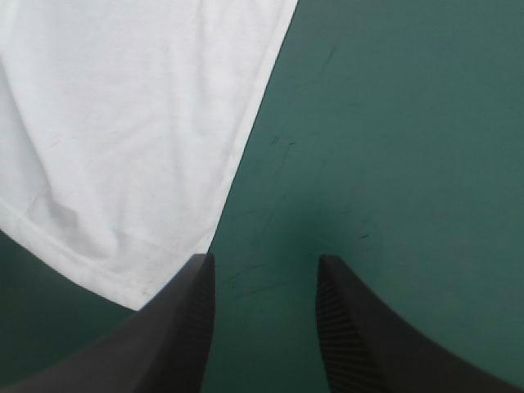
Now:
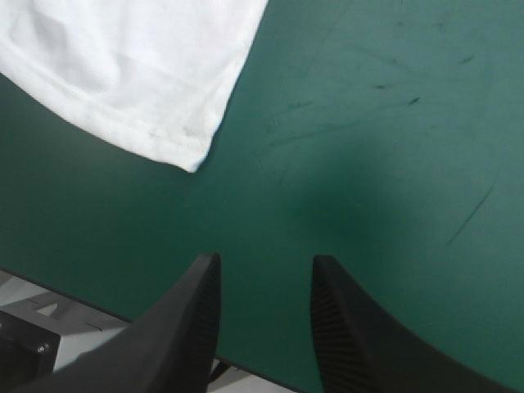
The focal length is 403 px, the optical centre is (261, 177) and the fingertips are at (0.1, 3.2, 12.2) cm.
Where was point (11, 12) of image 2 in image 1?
[30, 197]
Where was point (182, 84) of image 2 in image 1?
[167, 253]
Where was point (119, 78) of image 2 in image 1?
[118, 248]
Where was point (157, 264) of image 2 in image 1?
out of view
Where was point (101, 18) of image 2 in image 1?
[104, 205]
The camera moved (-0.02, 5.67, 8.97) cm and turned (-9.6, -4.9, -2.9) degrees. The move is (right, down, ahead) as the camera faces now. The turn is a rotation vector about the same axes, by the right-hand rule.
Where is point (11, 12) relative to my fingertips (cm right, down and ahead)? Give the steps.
Match in image 1: (30, 197)
Lens distortion: small
Without the rotation = (30, 197) rotated by (9.6, 4.9, 2.9) degrees = (73, 119)
Disparity in y = 119 − 12 = 107 px
Pixels from centre = 119 − 177 = -58 px
Depth = (focal length × move down − pixels from centre × move ahead) / disparity = (403 × 5.67 − (-58) × 8.97) / 107 = (2285.01 − (-520.26)) / 107 = 2805.27 / 107 = 26.2 cm
Right of the camera ≈ -16.0 cm
Down from the camera ≈ -10.7 cm
Offset = (right, down, depth) − fingertips = (-16.0, -10.7, 26.2) − (0.1, 3.2, 12.2) = (-16.1, -13.9, 14.0) cm
Between the fingers? no
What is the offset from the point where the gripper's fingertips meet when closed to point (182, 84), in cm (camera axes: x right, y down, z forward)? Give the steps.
Match in image 1: (167, 253)
Lens distortion: small
Without the rotation = (167, 253) rotated by (9.6, 4.9, 2.9) degrees = (202, 180)
Disparity in y = 180 − 84 = 96 px
Pixels from centre = 180 − 177 = 3 px
Depth = (focal length × move down − pixels from centre × move ahead) / disparity = (403 × 5.67 − 3 × 8.97) / 96 = (2285.01 − 26.91) / 96 = 2258.1 / 96 = 23.5 cm
Right of the camera = (x − centre x) × depth / focal length = (182 − 261) × 23.5 / 403 = -4.6 cm
Down from the camera = (y − centre y) × depth / focal length = (84 − 177) × 23.5 / 403 = -5.4 cm
Offset = (right, down, depth) − fingertips = (-4.6, -5.4, 23.5) − (0.1, 3.2, 12.2) = (-4.7, -8.6, 11.3) cm
Between the fingers? no
